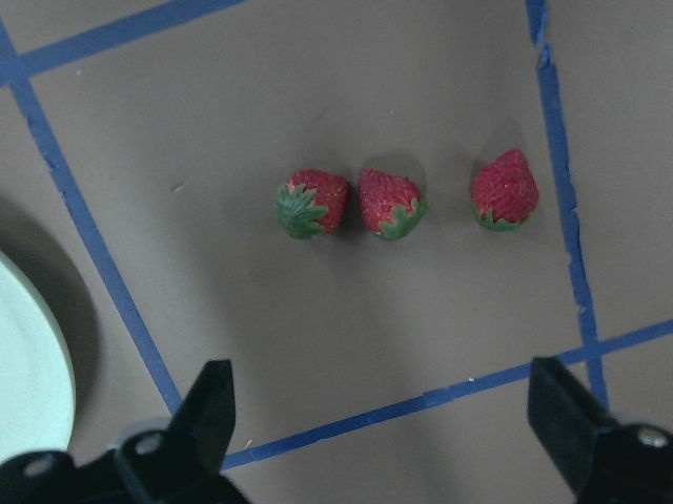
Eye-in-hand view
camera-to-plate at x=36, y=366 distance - 0.249 m.
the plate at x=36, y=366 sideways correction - 0.170 m left.
